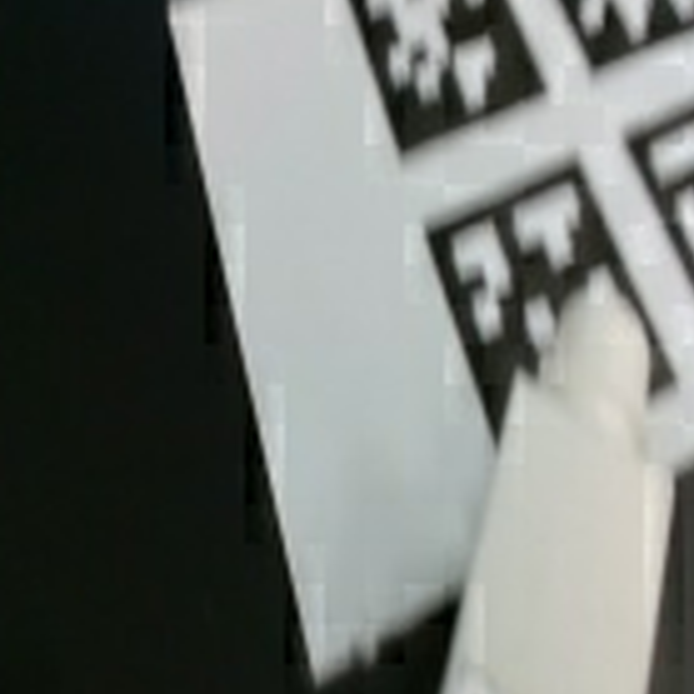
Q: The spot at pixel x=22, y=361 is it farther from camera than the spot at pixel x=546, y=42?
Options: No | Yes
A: No
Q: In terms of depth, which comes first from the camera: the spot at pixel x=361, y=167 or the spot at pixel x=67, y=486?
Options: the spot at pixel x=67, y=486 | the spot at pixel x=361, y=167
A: the spot at pixel x=67, y=486
